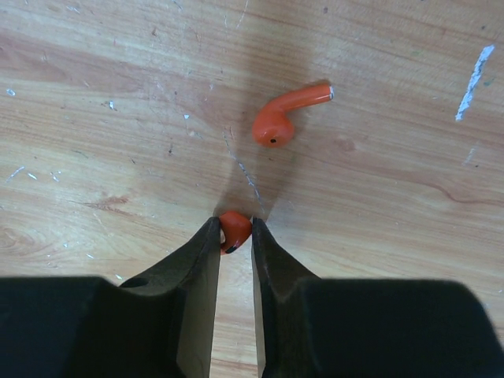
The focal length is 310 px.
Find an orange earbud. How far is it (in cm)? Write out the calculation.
Position in the image: (272, 129)
Opposite edges: (257, 142), (315, 85)
Apparent span = √((315 - 257)² + (142 - 85)²) = 81 px
Physical span ≈ 2.9 cm
Distance = focal length · physical span / apparent span = 310 · 2.9 / 81 = 11.1 cm
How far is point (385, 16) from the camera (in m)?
0.097
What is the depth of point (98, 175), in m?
0.139
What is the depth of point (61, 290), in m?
0.034
